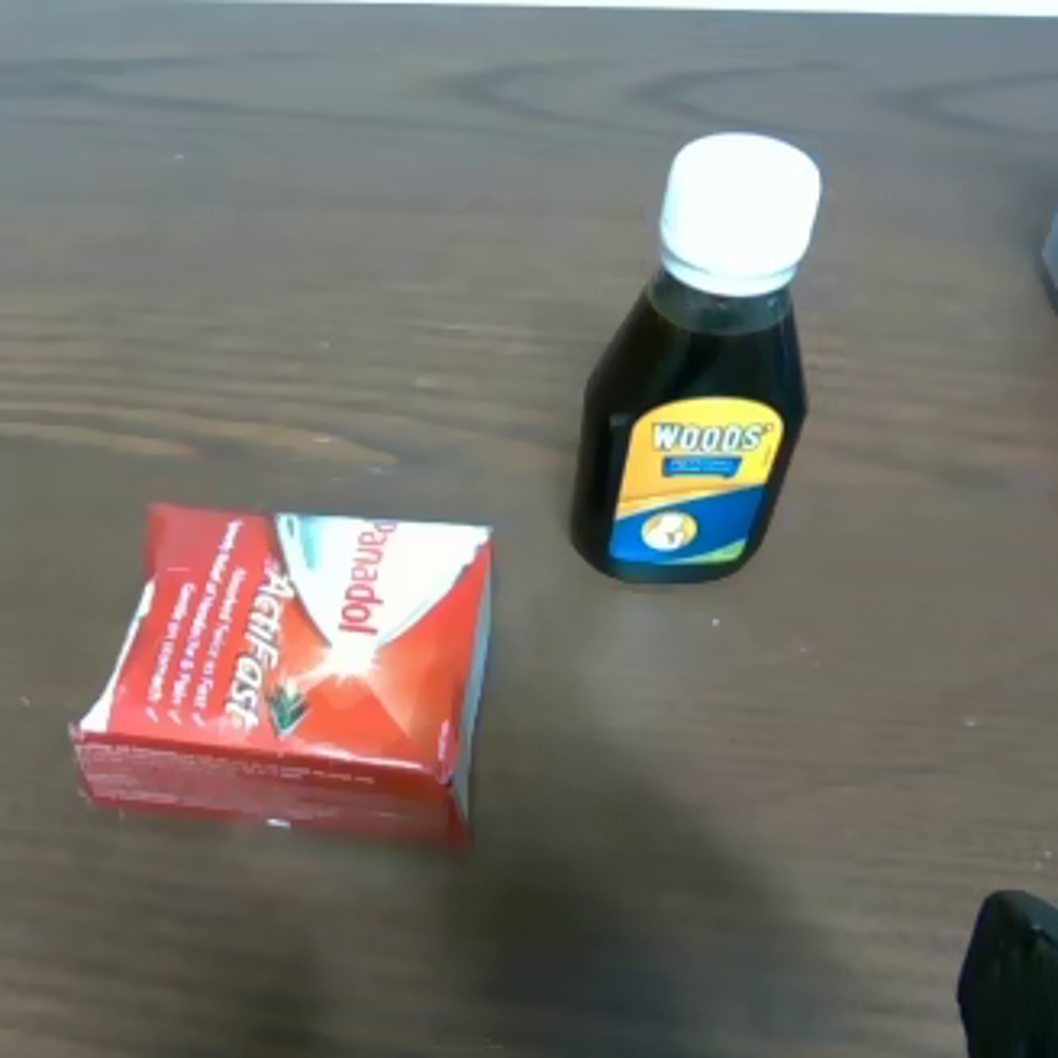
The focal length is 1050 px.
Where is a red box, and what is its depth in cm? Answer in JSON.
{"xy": [288, 672], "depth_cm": 22.3}
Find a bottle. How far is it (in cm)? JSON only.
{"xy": [698, 369], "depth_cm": 23.0}
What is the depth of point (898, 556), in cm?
28.9
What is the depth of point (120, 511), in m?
0.30
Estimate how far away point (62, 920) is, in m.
0.22
